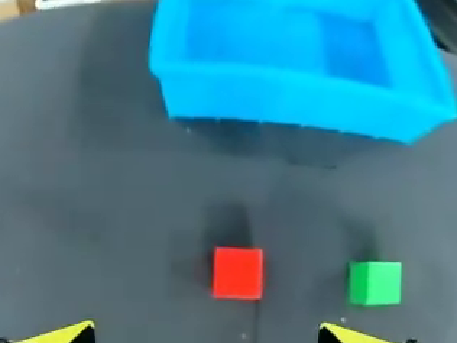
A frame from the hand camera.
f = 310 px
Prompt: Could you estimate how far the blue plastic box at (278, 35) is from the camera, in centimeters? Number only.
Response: 25.0

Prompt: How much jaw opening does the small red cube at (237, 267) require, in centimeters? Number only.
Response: 2.9

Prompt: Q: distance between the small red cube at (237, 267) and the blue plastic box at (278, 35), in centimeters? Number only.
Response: 21.9

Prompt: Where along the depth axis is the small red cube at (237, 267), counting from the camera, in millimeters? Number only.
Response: 184

